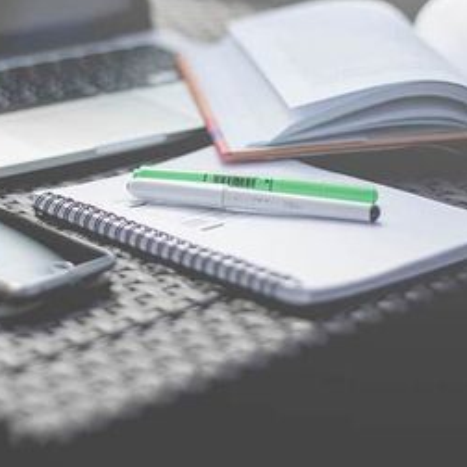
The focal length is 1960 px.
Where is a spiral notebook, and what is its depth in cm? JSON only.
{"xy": [282, 238], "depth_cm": 101.6}
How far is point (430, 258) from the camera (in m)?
0.991
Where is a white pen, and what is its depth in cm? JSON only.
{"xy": [249, 201], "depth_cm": 105.3}
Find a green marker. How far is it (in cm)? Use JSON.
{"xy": [267, 184], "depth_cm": 105.8}
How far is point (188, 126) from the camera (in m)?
1.217
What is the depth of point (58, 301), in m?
0.976
